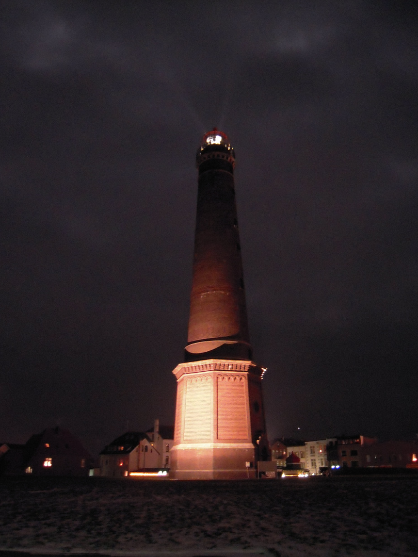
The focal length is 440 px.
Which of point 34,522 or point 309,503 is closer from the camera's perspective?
point 34,522

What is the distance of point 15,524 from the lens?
742cm

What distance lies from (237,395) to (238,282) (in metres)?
8.41

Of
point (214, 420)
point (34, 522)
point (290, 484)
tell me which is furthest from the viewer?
point (214, 420)

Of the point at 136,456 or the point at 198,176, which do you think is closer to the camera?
the point at 198,176

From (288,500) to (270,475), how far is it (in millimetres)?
18663

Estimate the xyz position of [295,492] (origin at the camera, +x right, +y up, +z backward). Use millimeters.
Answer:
(2392, -5884, -11992)

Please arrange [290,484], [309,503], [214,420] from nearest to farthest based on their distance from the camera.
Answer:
[309,503] < [290,484] < [214,420]

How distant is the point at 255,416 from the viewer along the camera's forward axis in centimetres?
2859

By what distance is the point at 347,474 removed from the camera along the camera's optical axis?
29234 mm

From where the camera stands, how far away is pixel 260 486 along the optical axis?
15.4 metres

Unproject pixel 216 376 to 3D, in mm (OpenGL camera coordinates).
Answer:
(477, -6231, -27781)

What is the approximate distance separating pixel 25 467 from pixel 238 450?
43.6 m

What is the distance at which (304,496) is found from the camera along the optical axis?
1070 centimetres

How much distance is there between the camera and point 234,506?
9.23 meters

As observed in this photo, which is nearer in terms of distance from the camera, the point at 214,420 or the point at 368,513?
the point at 368,513

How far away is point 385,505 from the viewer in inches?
343

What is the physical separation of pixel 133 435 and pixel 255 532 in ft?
215

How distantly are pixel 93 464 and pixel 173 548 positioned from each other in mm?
65783

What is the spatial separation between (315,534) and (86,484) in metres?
14.6

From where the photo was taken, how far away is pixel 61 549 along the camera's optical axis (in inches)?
229

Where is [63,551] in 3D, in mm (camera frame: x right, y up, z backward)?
(-1898, -3569, -5695)

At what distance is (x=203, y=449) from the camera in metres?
26.6
